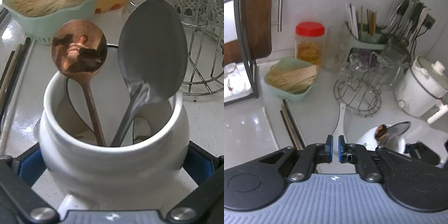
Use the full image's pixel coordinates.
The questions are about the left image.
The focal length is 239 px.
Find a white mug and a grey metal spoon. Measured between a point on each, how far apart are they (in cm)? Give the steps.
White mug: pixel (110, 179), depth: about 9.2 cm
Grey metal spoon: pixel (153, 50), depth: about 10.0 cm
Gap across the image: about 5.6 cm
Depth gap = 10.0 - 9.2 = 0.8 cm
Straight-line distance = sqrt(gap across the image^2 + depth gap^2) = sqrt(5.6^2 + 0.8^2) = 5.7 cm
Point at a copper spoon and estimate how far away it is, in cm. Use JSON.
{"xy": [79, 53], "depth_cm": 11.1}
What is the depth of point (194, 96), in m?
0.28
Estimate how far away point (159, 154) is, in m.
0.09
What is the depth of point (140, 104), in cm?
11.2
